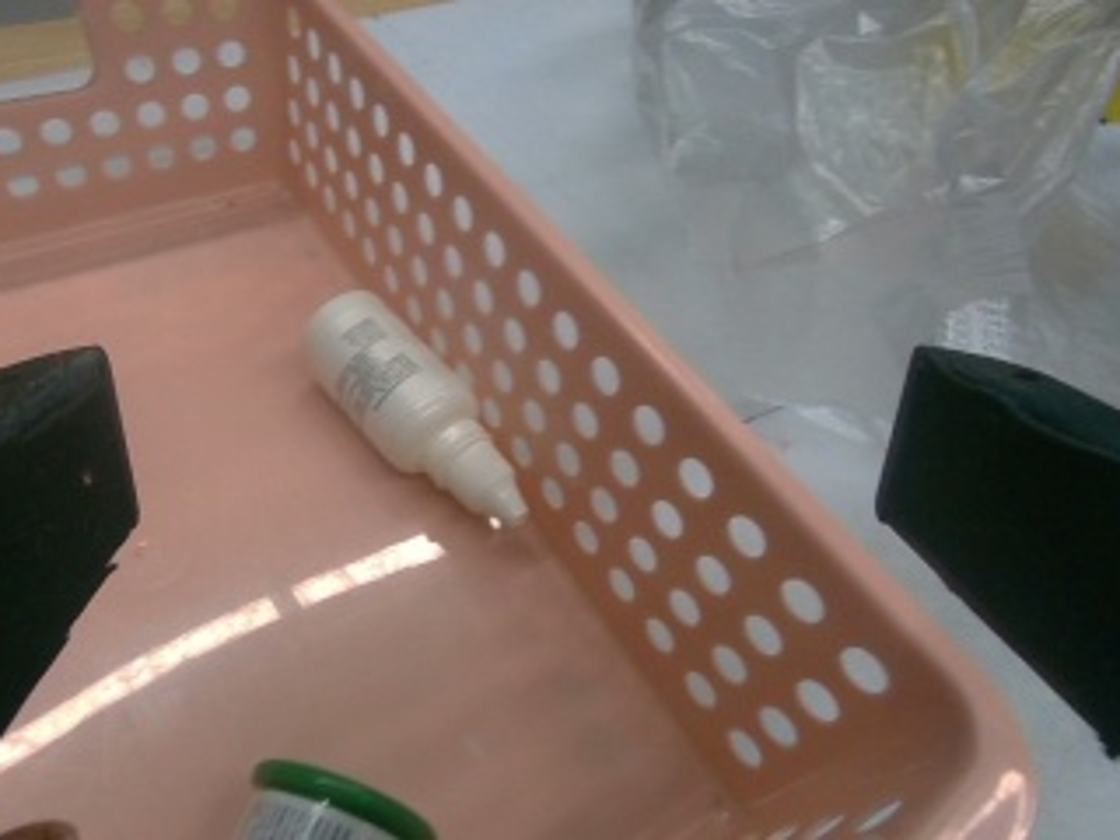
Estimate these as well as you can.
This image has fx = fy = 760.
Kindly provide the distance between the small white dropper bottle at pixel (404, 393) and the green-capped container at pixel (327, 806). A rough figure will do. 10 cm
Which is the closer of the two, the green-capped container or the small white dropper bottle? The green-capped container
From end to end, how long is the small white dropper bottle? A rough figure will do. 8 cm
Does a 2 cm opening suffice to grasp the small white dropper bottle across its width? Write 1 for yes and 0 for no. 0
